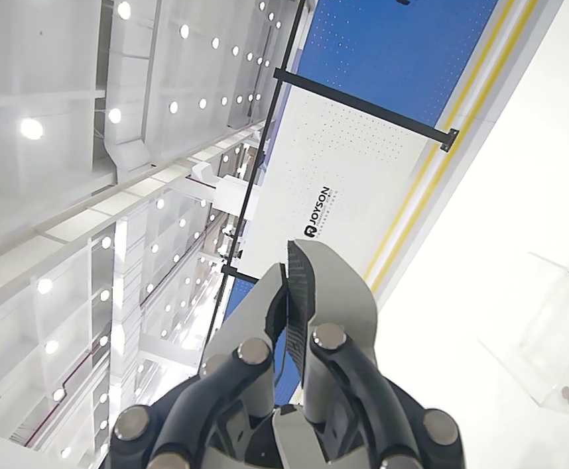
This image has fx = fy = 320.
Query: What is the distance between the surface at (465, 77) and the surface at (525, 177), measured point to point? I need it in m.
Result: The distance is about 1.873 m.
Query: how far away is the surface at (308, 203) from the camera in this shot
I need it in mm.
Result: About 2192 mm.
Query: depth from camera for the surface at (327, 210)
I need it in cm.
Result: Around 219.5 cm.
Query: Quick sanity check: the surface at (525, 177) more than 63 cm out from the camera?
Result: no
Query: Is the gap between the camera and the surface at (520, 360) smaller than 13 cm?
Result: no
